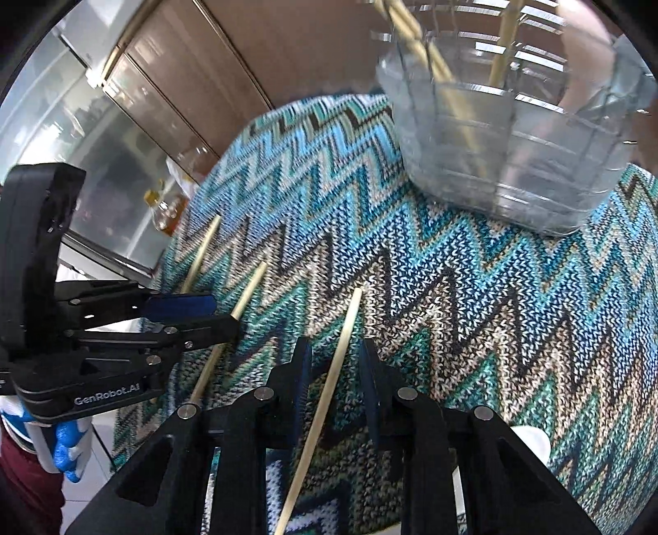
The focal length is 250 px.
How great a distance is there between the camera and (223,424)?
64mm

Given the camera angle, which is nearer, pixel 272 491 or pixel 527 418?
pixel 527 418

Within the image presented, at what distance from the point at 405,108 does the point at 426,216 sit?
0.074 m

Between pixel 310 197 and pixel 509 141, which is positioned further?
pixel 310 197

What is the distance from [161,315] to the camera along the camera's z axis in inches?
5.84

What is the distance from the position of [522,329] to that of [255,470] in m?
0.140

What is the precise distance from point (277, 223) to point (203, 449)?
0.554 feet

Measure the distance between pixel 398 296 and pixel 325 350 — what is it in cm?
5.3

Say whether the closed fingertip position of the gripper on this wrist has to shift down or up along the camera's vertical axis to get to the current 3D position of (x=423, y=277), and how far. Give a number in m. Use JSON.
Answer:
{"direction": "up", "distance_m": 0.038}

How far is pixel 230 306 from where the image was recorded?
182 mm

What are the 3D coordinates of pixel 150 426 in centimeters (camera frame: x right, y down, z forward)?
(-18.2, 14.3, 16.8)

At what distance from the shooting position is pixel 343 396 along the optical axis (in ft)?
0.434

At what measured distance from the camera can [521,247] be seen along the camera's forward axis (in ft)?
0.410

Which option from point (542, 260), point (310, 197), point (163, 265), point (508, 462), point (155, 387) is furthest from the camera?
point (163, 265)

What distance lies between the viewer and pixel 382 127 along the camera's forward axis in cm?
20.0

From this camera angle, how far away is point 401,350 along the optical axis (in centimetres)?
13.2

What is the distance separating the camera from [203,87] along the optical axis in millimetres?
293

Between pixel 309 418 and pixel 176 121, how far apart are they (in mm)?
630

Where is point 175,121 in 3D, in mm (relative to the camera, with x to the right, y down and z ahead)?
(-366, -365, 412)

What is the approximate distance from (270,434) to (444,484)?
4.9cm

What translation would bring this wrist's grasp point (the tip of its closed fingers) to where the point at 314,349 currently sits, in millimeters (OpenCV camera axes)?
(-13, 5, 20)

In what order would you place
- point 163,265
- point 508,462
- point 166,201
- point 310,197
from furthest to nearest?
point 166,201, point 163,265, point 310,197, point 508,462

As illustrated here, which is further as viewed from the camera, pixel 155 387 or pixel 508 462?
pixel 155 387

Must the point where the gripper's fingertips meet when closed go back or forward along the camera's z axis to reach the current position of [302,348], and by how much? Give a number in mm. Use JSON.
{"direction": "back", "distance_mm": 22}

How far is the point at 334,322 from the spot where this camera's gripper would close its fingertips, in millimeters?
24

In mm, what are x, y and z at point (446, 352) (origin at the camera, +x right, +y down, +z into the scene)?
(60, 39, 123)

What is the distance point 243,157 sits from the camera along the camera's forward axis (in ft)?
0.803
